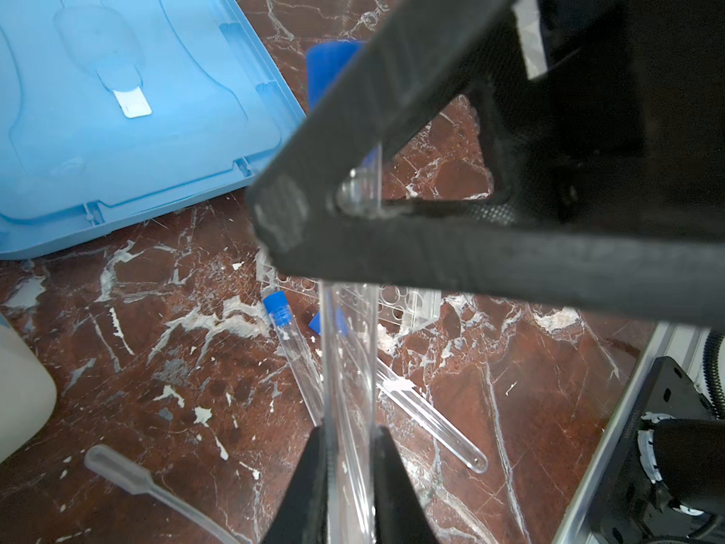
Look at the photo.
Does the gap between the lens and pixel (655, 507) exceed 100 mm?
yes
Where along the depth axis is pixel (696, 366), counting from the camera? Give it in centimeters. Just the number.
35.4
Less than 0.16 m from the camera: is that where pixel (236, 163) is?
no
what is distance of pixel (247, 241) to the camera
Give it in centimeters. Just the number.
23.3
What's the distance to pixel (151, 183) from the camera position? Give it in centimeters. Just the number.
21.7
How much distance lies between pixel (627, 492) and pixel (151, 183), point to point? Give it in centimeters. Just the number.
43.4
